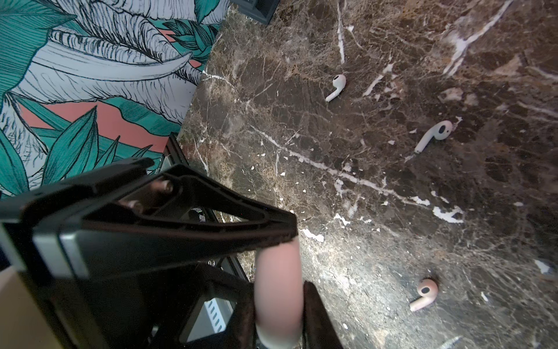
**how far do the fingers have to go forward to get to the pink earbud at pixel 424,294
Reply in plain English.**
About 4.4 cm along the axis.

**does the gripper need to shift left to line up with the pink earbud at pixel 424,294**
no

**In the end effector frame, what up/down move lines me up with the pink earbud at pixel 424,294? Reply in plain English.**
6.7 cm down in the wrist view.

